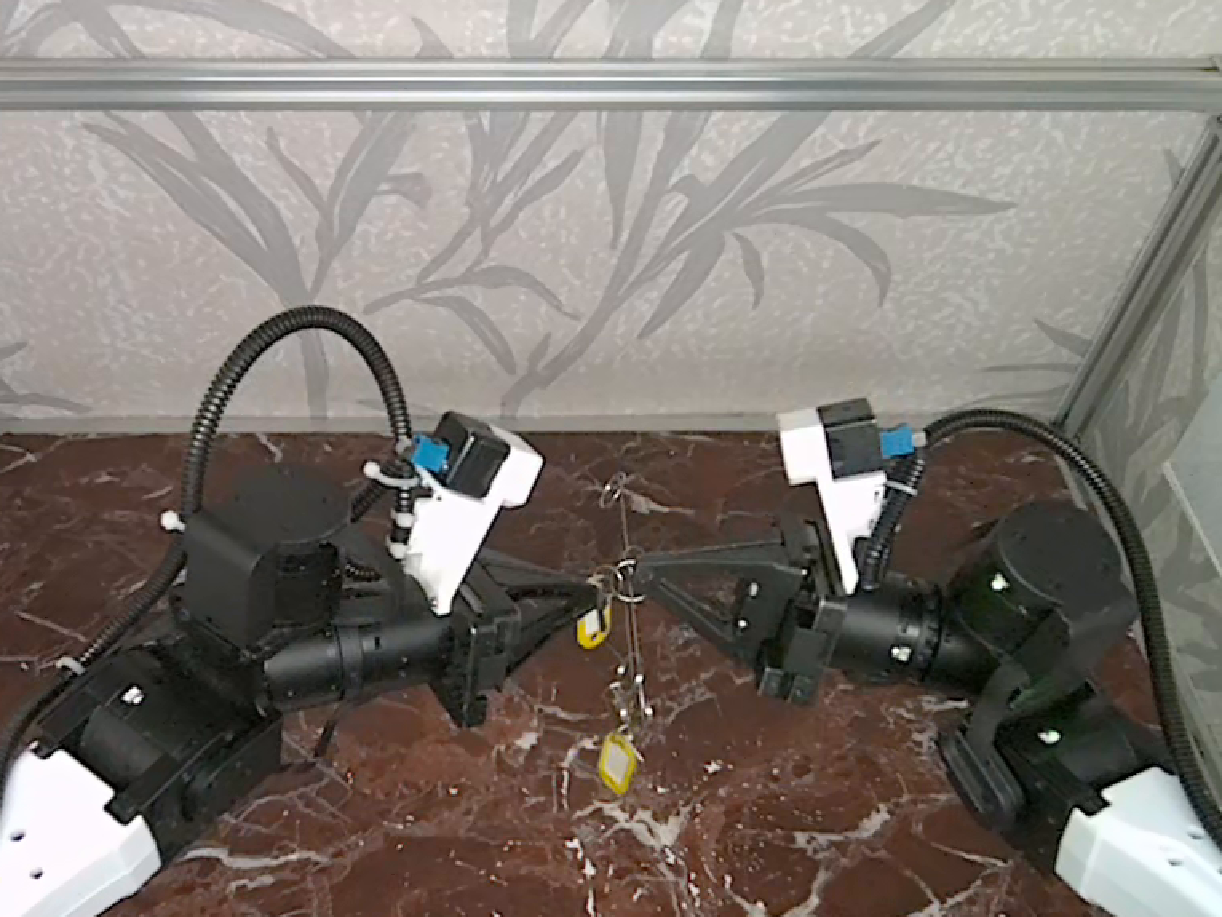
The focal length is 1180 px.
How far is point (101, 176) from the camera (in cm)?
105.8
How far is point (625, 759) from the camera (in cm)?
65.6
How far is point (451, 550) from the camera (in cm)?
57.1
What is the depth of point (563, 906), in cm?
90.9
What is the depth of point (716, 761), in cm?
98.8
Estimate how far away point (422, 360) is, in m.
1.233
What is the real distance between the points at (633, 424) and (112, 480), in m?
0.549
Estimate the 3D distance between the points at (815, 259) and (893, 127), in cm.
14.4
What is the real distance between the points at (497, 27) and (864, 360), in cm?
53.1
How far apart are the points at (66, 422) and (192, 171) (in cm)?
34.9
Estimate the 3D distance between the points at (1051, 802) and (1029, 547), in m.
0.120
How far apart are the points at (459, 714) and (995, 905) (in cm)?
56.3
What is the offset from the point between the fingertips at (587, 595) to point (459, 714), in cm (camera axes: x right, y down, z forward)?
-7.0, 5.6, -6.4
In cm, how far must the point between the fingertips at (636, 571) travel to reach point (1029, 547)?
19.3
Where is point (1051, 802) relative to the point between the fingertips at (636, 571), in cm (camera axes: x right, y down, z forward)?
18.1, 10.5, -8.9
